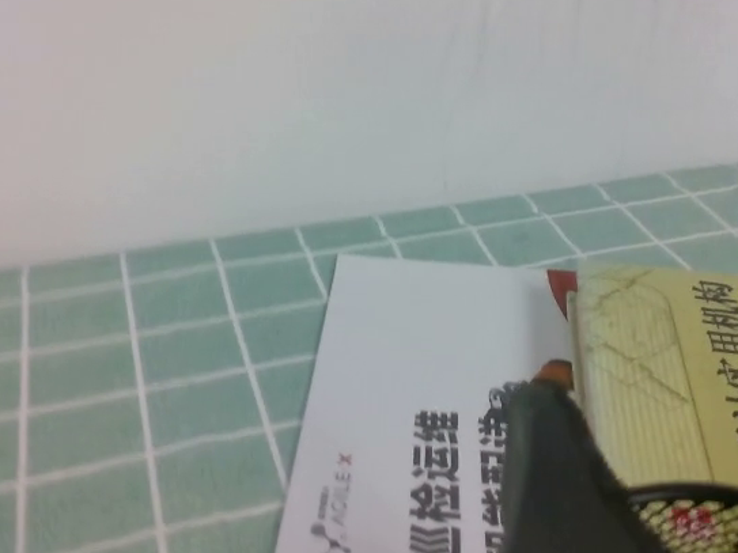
The Euclidean distance from the surface at column 435, row 281 to the surface at column 727, row 46 measures 23.0 centimetres.
Measured from the camera, the surface at column 67, row 295 is 41.0 centimetres away.
The scene depth at the surface at column 419, row 284 is 42.7 centimetres.
Along the camera's viewing axis, the surface at column 55, row 349 is 37.6 centimetres out.
The photo places the surface at column 290, row 213 at a depth of 45.6 centimetres.
Measured from the camera, the surface at column 704, row 230 is 48.9 centimetres away.
